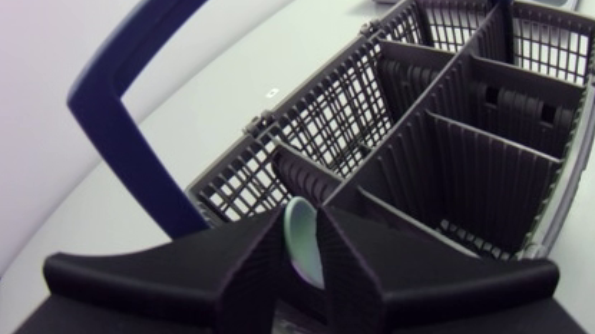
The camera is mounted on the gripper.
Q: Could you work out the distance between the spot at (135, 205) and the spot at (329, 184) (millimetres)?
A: 348 millimetres
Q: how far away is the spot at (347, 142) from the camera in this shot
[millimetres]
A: 218 millimetres
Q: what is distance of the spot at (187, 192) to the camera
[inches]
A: 6.3 inches
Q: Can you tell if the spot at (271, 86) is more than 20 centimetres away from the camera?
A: yes
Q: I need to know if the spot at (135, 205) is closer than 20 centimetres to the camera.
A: no
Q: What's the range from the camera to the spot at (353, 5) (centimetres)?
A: 52.8 centimetres
